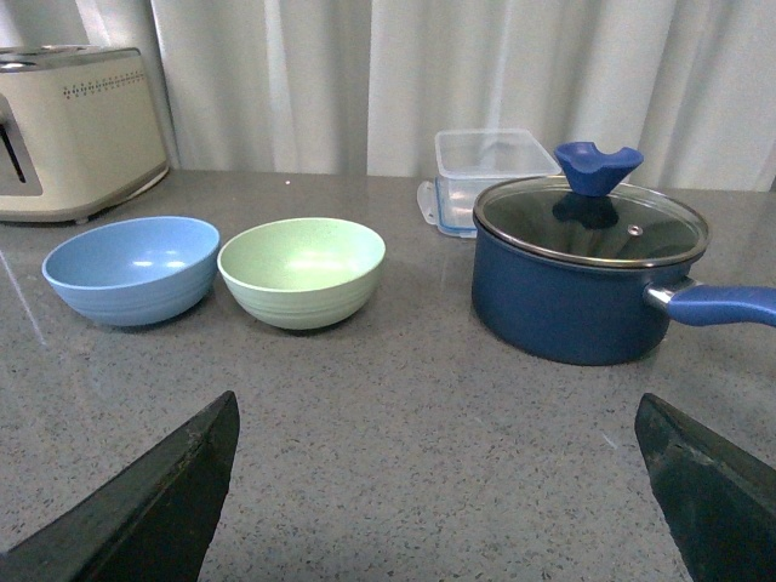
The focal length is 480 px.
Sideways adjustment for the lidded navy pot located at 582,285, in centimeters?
Right: 11.5 cm
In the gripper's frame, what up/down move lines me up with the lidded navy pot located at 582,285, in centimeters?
Down: 7.8 cm
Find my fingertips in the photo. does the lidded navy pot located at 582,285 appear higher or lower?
Higher
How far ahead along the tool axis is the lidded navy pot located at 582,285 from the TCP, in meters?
0.195 m
